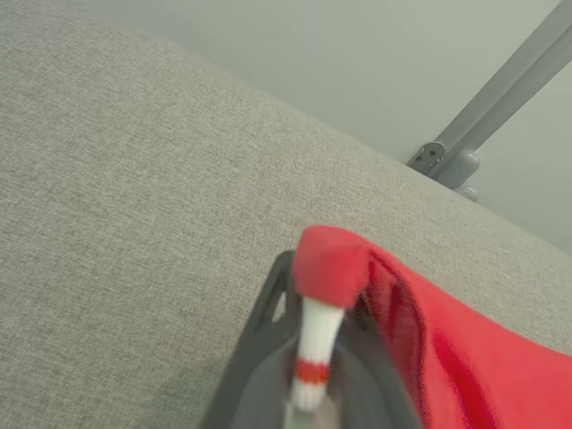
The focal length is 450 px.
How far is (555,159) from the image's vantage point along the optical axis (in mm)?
646

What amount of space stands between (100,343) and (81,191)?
73mm

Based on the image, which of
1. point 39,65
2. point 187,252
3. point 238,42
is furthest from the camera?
point 238,42

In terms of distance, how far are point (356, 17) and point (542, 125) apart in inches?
11.70

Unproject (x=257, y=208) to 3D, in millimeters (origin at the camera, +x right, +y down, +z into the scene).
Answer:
(-15, -3, 243)

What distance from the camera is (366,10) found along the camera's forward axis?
0.55 metres

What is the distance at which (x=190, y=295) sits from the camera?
0.640 feet

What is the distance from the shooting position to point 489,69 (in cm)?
56.9

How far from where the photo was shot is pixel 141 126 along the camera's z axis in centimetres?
24.6

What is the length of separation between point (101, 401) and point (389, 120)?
0.57 m

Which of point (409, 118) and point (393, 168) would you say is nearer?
point (393, 168)

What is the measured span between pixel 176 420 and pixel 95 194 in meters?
0.11

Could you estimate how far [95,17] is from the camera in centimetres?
29.6

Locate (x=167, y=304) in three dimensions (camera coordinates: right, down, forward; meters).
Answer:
(-0.050, 0.038, 0.189)

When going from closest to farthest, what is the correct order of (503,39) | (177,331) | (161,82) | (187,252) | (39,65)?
(177,331)
(187,252)
(39,65)
(161,82)
(503,39)

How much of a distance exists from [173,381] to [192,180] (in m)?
0.10

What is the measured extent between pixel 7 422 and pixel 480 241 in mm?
299

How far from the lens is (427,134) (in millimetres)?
654

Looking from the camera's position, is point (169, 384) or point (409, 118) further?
point (409, 118)

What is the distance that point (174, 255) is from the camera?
0.20 metres

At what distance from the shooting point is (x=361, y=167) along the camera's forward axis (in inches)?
12.55

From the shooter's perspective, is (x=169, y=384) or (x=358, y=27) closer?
(x=169, y=384)

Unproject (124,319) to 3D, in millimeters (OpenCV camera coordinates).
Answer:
(-64, 42, 177)
